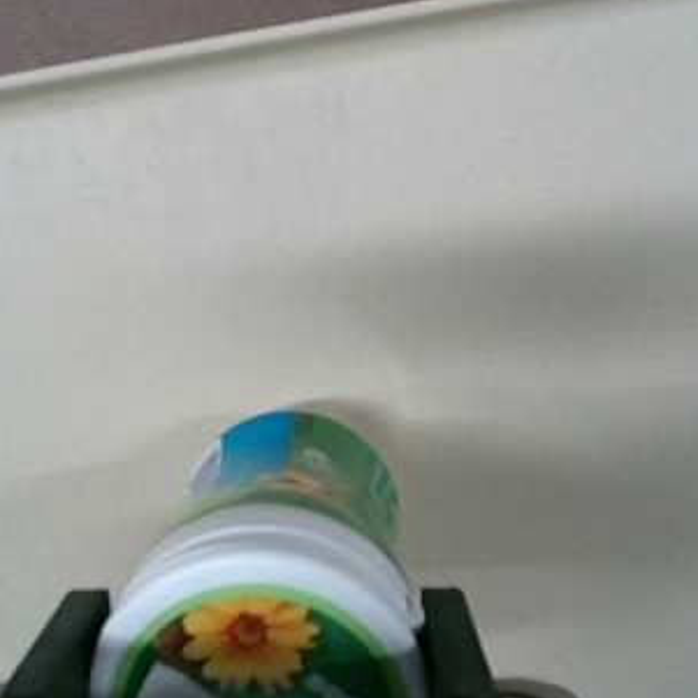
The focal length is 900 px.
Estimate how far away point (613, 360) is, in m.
0.232
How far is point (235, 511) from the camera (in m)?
0.150
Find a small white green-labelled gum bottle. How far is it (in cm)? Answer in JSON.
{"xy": [258, 685], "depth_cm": 13.6}
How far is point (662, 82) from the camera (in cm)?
21.9
